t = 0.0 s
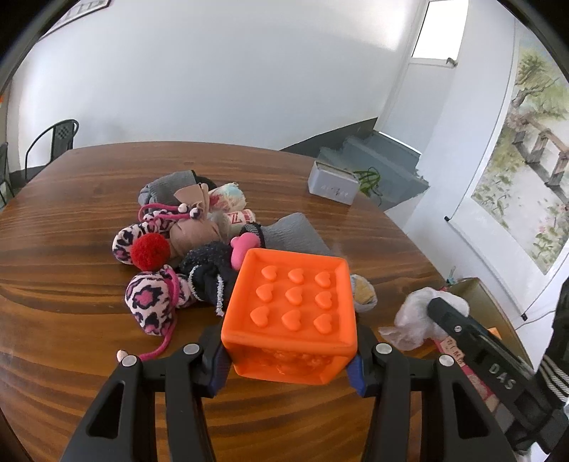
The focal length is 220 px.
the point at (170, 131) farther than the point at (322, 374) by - 132.8 cm.
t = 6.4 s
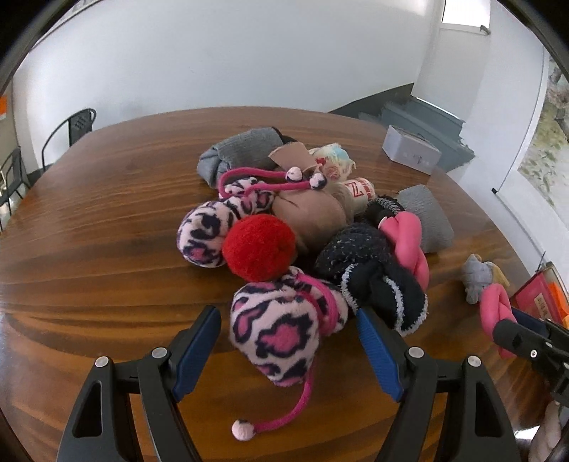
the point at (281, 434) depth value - 8.6 cm.
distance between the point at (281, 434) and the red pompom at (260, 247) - 10.4 cm.
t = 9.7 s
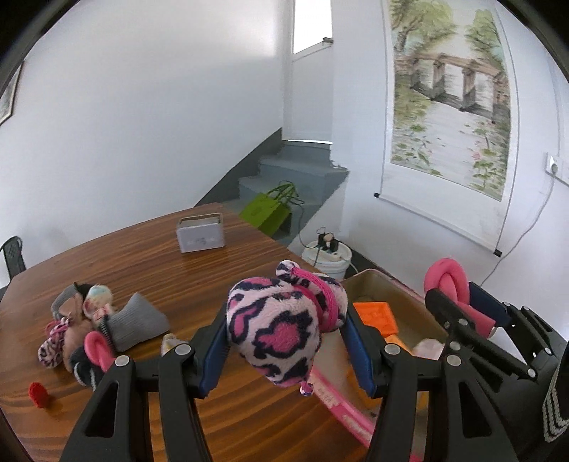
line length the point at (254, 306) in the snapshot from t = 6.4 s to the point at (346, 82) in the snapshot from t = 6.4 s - 191.3 cm.
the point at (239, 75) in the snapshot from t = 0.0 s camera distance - 125.2 cm.
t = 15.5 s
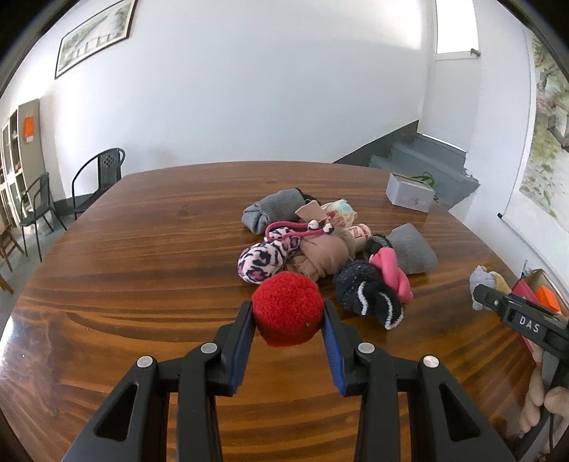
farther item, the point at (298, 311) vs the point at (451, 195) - The point at (451, 195).
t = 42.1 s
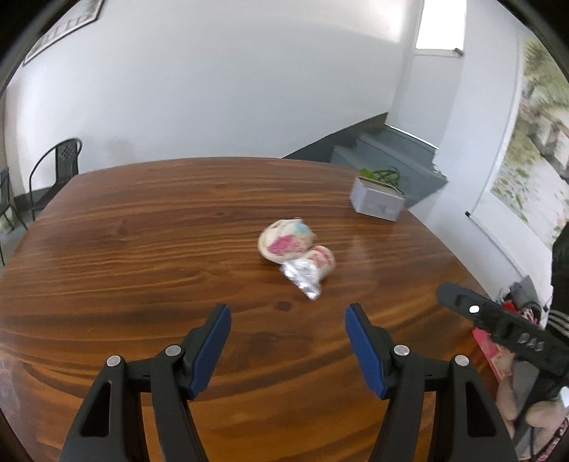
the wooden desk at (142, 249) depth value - 25.6 cm.
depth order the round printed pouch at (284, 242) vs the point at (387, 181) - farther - The point at (387, 181).
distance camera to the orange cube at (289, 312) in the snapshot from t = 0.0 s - 8.4 cm.
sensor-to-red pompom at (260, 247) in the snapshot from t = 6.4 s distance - 11.0 cm.
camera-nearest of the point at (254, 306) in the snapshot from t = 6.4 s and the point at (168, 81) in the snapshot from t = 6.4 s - The point at (254, 306) in the snapshot from t = 6.4 s.
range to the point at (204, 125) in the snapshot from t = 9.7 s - 151.9 cm.
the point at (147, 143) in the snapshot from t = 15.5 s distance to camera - 149.0 cm.
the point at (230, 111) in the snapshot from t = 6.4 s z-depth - 45.5 cm.
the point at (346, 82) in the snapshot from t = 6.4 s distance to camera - 133.1 cm.
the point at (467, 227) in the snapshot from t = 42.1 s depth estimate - 101.0 cm.
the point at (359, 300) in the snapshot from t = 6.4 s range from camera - 11.5 cm.
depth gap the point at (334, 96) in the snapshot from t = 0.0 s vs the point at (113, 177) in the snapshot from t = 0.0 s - 118.8 cm.
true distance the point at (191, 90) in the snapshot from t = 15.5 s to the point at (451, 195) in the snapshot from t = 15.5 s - 206.8 cm.
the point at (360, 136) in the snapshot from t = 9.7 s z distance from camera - 115.5 cm.
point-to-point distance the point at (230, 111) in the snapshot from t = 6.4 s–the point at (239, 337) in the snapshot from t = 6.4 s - 54.4 cm.
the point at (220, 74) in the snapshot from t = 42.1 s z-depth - 115.7 cm.
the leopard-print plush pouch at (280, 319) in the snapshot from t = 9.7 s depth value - 8.6 cm.
